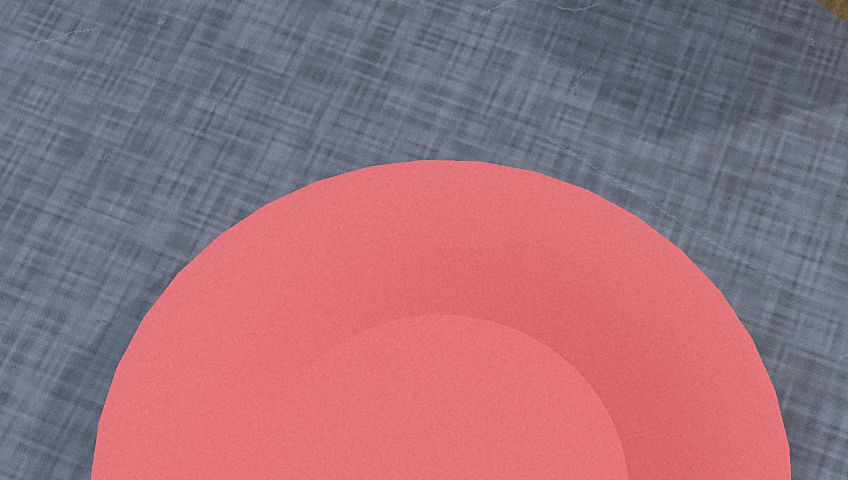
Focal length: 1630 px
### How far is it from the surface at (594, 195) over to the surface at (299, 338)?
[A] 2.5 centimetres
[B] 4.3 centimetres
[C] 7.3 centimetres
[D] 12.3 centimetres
[C]

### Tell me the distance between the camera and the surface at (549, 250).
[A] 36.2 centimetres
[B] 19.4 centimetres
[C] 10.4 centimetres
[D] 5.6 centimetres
[A]

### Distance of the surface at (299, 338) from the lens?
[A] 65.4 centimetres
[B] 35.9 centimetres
[B]

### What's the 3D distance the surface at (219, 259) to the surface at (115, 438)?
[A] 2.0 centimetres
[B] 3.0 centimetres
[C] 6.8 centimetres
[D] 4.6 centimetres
[D]

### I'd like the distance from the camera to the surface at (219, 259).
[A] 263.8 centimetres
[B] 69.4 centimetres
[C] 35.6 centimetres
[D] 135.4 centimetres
[C]

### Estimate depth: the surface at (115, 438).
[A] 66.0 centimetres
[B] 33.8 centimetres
[B]

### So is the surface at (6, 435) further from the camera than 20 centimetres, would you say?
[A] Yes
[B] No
[A]

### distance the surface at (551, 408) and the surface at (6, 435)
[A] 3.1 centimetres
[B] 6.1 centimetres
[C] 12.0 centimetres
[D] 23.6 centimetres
[C]

